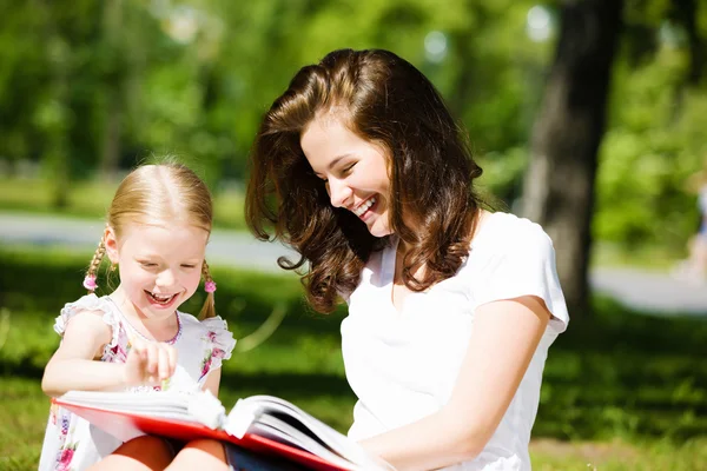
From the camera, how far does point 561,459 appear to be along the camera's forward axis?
7.48 m

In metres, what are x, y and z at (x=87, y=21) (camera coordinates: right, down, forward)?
(-3.63, -2.92, 27.77)

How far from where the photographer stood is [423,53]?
38766 mm

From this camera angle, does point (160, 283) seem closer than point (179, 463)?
No

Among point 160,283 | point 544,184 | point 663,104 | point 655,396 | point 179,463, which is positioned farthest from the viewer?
point 663,104

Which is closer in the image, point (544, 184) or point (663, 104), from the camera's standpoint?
point (544, 184)

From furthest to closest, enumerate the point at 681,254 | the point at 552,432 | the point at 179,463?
the point at 681,254
the point at 552,432
the point at 179,463

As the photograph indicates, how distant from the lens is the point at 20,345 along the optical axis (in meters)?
9.91

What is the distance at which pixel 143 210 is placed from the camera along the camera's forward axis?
447 centimetres

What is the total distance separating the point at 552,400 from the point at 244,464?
258 inches

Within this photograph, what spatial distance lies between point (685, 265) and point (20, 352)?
73.7 feet

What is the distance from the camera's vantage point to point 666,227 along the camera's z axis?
35478 millimetres

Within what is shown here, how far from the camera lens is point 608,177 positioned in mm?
35106

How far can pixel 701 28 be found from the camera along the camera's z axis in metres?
16.8

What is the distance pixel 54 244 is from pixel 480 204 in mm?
19693

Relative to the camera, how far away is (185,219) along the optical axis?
4458 millimetres

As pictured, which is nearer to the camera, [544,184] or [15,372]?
[15,372]

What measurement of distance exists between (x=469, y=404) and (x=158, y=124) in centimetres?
5581

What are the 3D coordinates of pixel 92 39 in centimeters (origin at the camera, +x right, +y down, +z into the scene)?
(-503, -378, 3920)

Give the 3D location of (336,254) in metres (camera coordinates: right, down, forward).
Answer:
(-0.04, 0.05, 4.99)

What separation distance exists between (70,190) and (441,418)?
132ft

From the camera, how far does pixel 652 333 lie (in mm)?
15793

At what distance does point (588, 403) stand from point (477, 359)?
20.0 feet
